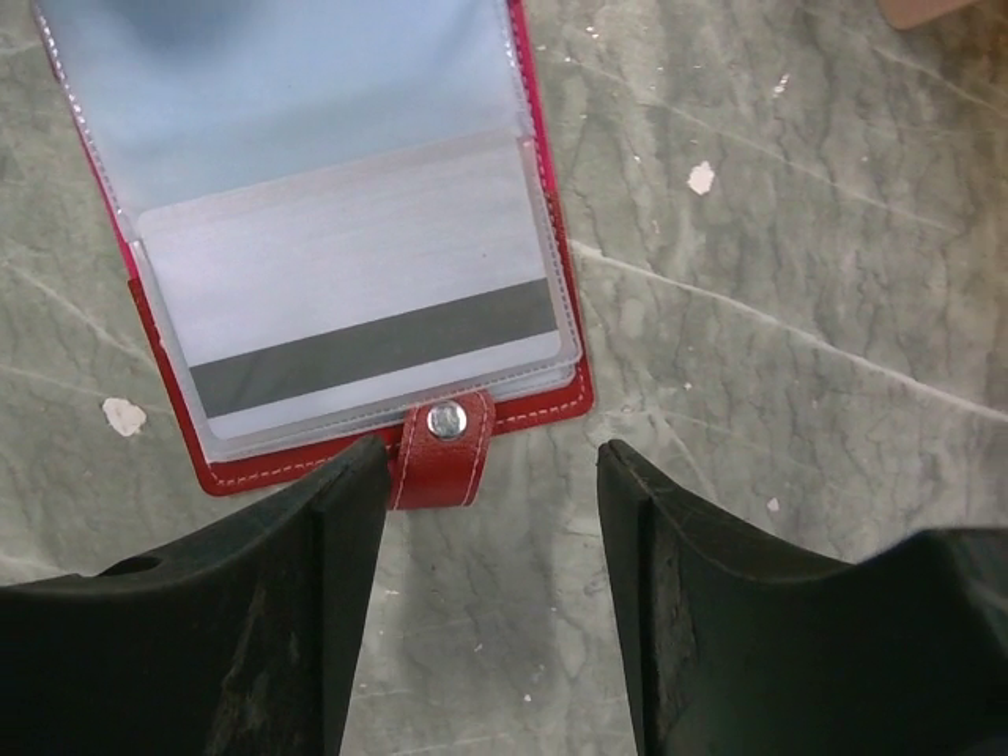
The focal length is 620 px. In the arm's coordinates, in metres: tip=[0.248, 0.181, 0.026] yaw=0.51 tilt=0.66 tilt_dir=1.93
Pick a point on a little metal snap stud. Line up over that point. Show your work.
Little metal snap stud: pixel (446, 418)
Where the gripper would land: (500, 433)
Offset right in the image: about -0.013 m
Offset up in the image: about 0.005 m
Image right, in the arm's axes = (cos(yaw), sin(yaw)) = (cos(0.51), sin(0.51)) = (0.873, 0.488)
Image up, in the arm's axes = (-sin(yaw), cos(yaw)) = (-0.488, 0.873)
Move = offset right * image right + offset up * image up = -0.013 * (0.873, 0.488) + 0.005 * (-0.488, 0.873) = (-0.014, -0.002) m
Target = tip + move = (0.248, 0.181) + (-0.014, -0.002) = (0.234, 0.179) m
Length of the move = sqrt((-0.014)^2 + (-0.002)^2) = 0.014 m
Lined up to begin with (within 0.02 m)? 0.014 < 0.02, so yes
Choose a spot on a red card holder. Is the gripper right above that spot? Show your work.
Red card holder: pixel (222, 479)
Where the gripper would land: (500, 433)
Offset right in the image: about -0.070 m
Offset up in the image: about -0.012 m
Image right, in the arm's axes = (cos(yaw), sin(yaw)) = (cos(0.51), sin(0.51)) = (0.873, 0.488)
Image up, in the arm's axes = (-sin(yaw), cos(yaw)) = (-0.488, 0.873)
Move = offset right * image right + offset up * image up = -0.070 * (0.873, 0.488) + (-0.012) * (-0.488, 0.873) = (-0.055, -0.045) m
Target = tip + move = (0.248, 0.181) + (-0.055, -0.045) = (0.193, 0.136) m
Length of the move = sqrt((-0.055)^2 + (-0.045)^2) = 0.071 m
Lined up (within 0.02 m)? 0.071 >= 0.02, so no
